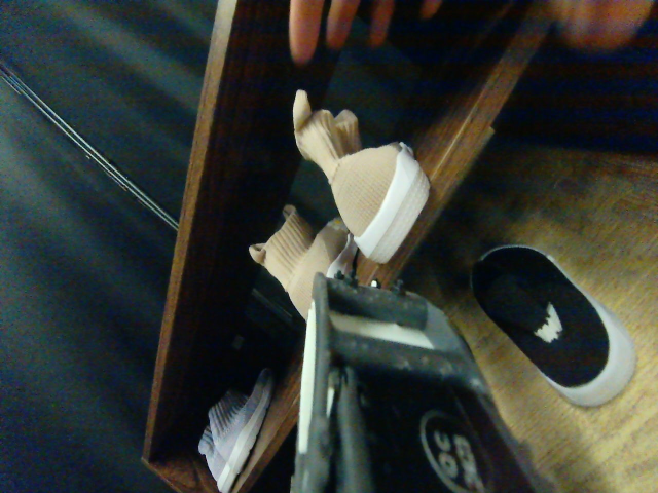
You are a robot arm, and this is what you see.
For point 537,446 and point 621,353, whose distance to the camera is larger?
point 537,446
